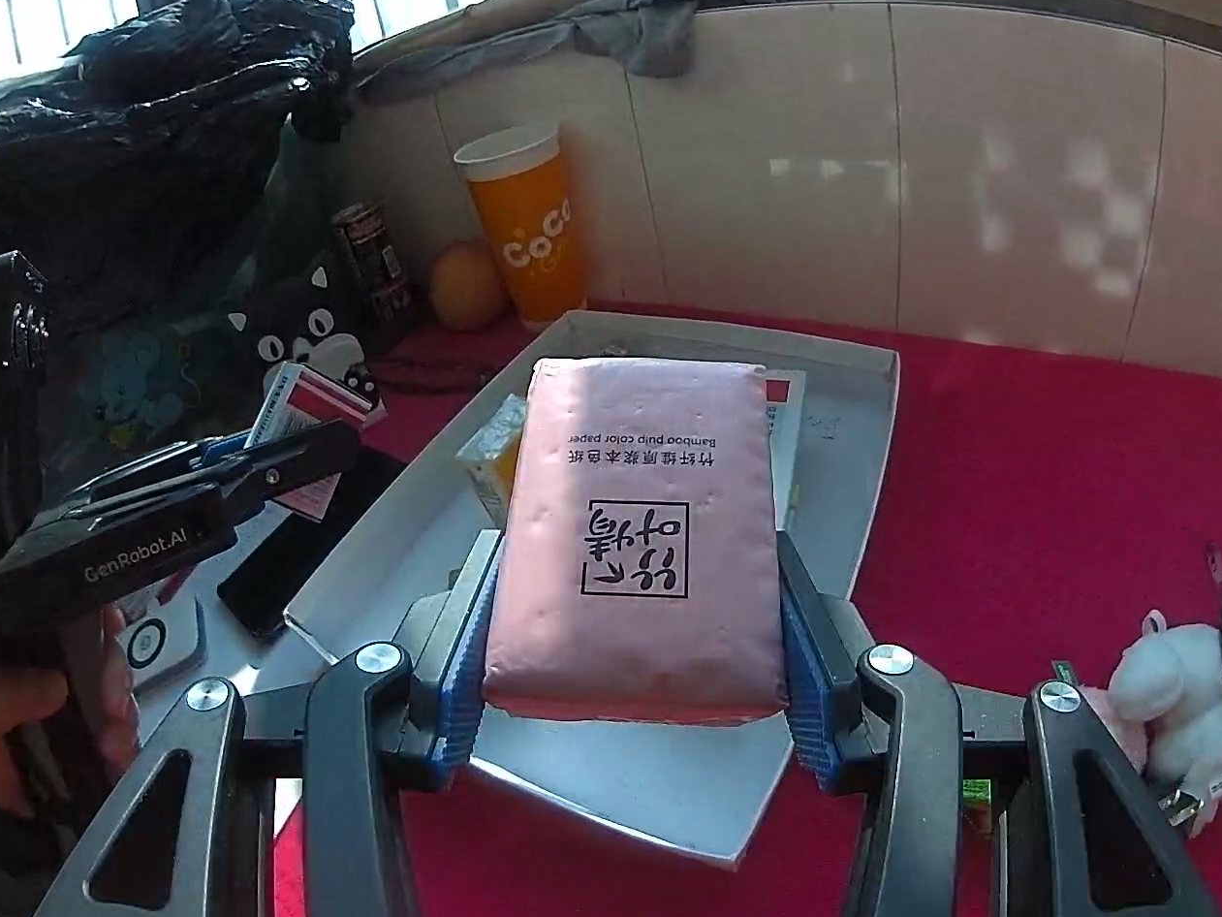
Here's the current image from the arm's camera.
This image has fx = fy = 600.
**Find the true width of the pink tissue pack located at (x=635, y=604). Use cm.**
Maybe 4.8 centimetres.

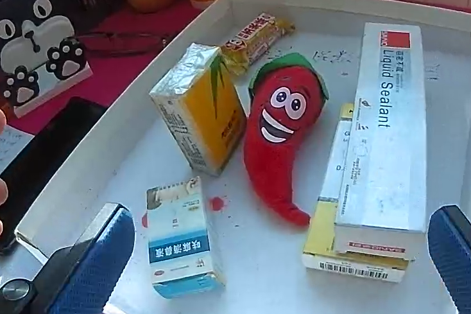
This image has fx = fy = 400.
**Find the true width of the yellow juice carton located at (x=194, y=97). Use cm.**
Maybe 5.1 centimetres.

